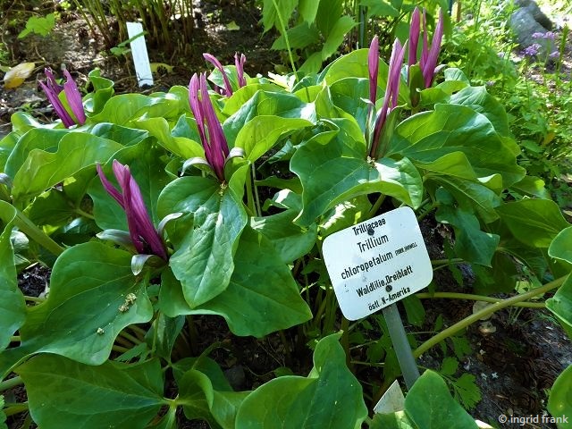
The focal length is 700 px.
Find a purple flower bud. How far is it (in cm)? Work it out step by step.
Position in the image: (389, 93)
Opposite edges: (373, 157), (400, 44)
Span in the image = sqrt((400 - 373)**2 + (157 - 44)**2) = 116 px
Actual span ~ 9.9 cm
Distance = focal length * actual span / span in the image = 700 * 9.9 / 116 = 59.7 cm
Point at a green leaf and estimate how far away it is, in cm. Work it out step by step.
Position in the image: (248, 290)
Opposite edges: (159, 298), (297, 289)
Span in the image = sqrt((297 - 159)**2 + (298 - 289)**2) = 138 px
Actual span ~ 11.0 cm
Distance = focal length * actual span / span in the image = 700 * 11.0 / 138 = 55.8 cm
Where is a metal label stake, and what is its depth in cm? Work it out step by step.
Position in the image: (381, 273)
Opposite edges: (372, 218), (409, 388)
Span in the image = sqrt((409 - 372)**2 + (388 - 218)**2) = 174 px
Actual span ~ 14.9 cm
Distance = focal length * actual span / span in the image = 700 * 14.9 / 174 = 59.9 cm
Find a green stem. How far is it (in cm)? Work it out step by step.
Position in the image: (484, 314)
Opposite edges: (413, 353), (568, 274)
Span in the image = sqrt((568 - 413)**2 + (353 - 274)**2) = 174 px
Actual span ~ 16.4 cm
Distance = focal length * actual span / span in the image = 700 * 16.4 / 174 = 66.0 cm
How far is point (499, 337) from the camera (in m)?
0.861
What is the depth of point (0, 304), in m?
0.528
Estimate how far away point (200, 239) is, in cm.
56.5
